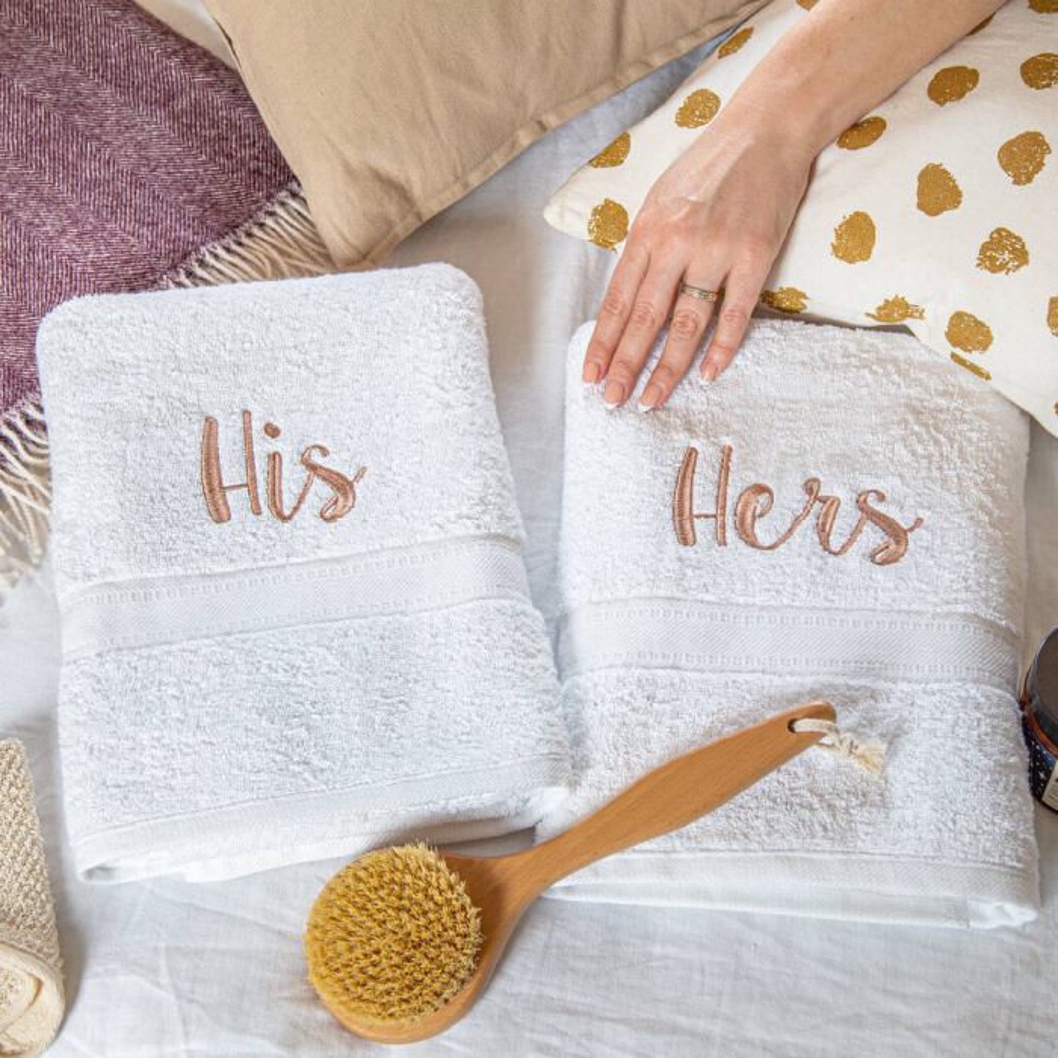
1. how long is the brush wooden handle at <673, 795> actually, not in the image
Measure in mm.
It's about 193 millimetres long.
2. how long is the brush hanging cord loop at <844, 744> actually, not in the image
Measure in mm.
It's about 55 millimetres long.
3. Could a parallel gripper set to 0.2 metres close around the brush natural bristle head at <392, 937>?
Yes.
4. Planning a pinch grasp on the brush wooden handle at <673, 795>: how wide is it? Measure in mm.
34 millimetres
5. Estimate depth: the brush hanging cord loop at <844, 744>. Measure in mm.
941 millimetres from the camera.
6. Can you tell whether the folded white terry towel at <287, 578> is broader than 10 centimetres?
Yes.
